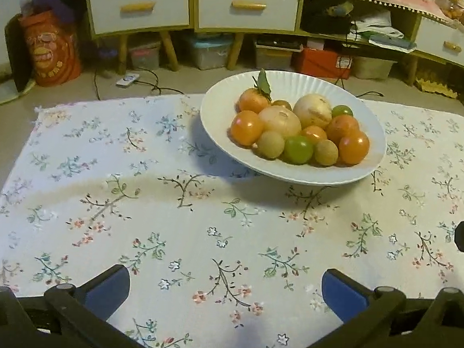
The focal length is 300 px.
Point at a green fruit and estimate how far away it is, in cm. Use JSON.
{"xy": [298, 147], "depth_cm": 28.6}
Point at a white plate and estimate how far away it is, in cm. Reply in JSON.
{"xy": [218, 113], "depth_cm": 32.3}
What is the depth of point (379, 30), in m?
0.96
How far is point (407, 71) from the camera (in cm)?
115.9
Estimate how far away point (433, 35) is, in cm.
92.5
